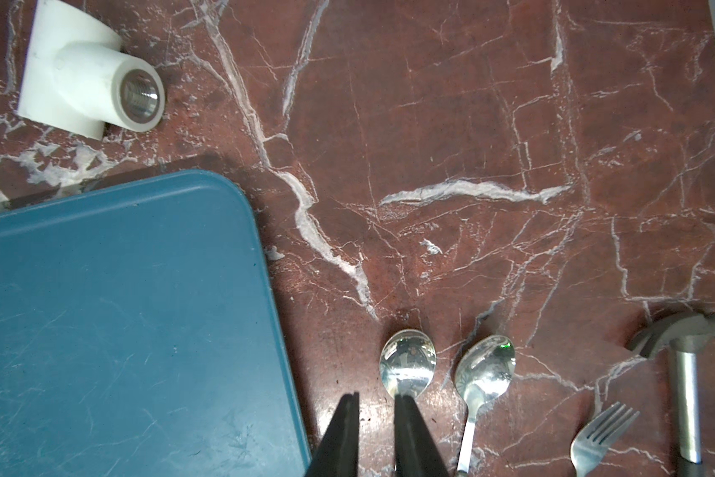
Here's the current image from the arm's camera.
Question: What would it take, sideways and vertically, for the arm to point at the fork? A rough figure will do.
Answer: Approximately 151 millimetres right and 112 millimetres down.

Question: how much do we translate the arm in the plane at right angles to the fingers to target the white pipe fitting
A rough figure will do.
Answer: Slide 155 millimetres left and 93 millimetres up.

Question: Distance from the jaw tips to the blue tray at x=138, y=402 along the approach axis? A rough figure will do.
Answer: Something like 58 millimetres.

Question: In this wrist-cam shot, is the spoon at x=408, y=360 on the left or the right side of the fingers?
Answer: Right, no doubt.

Question: What's the left-right separation from the fingertips to the blue tray? A rough figure will do.
Answer: Roughly 154 millimetres left for the blue tray.

Question: Robot, how far forward along the approach axis is the white pipe fitting from your fingertips? A rough figure will do.
Answer: About 107 millimetres.

Question: Along the line the hand is pointing, how far ahead of the fingertips does the spoon at x=408, y=360 lie? A rough figure will do.
Answer: Still 61 millimetres.

